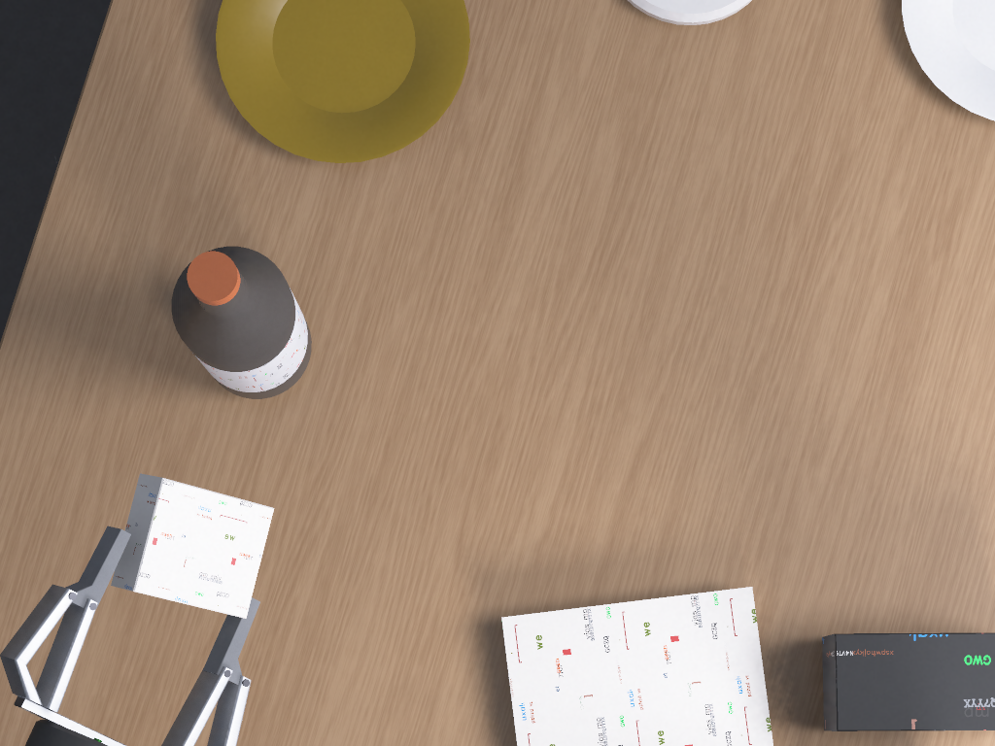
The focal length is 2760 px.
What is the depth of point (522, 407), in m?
1.926
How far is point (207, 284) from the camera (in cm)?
163.3
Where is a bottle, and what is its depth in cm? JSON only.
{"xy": [242, 322], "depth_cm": 170.4}
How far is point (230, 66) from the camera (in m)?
1.941
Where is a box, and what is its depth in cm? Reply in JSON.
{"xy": [192, 546], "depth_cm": 164.6}
